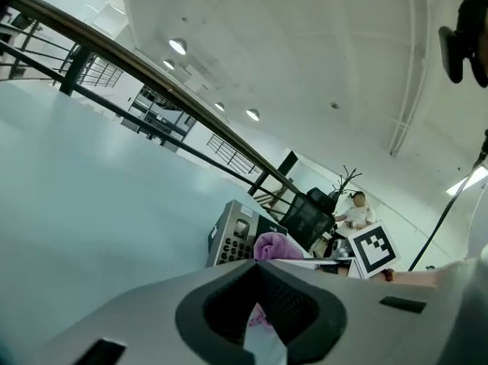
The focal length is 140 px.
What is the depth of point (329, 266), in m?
0.18
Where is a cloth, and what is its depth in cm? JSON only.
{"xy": [271, 245], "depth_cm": 23.6}
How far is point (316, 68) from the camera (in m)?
2.46
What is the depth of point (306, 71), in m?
2.67
